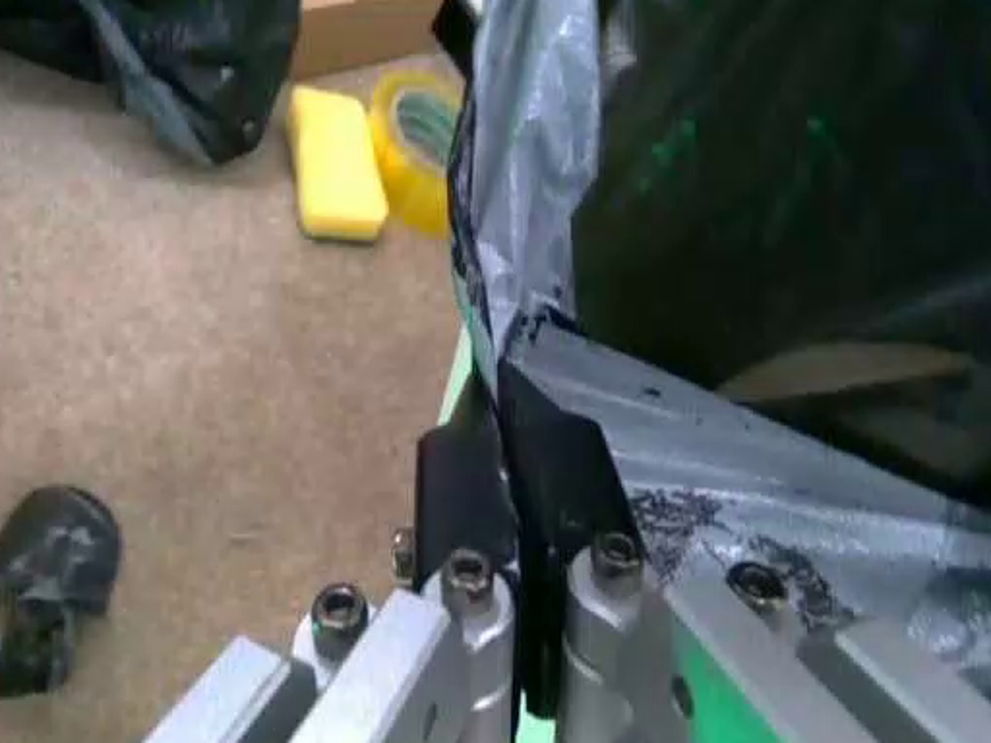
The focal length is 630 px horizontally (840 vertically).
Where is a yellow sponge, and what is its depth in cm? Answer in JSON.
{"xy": [343, 202], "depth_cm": 50.8}
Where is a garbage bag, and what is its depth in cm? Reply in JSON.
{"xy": [179, 18], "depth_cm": 43.4}
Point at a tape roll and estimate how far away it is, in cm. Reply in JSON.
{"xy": [417, 105], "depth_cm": 59.2}
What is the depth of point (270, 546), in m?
0.384
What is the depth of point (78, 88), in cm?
48.2
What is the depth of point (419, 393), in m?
0.487
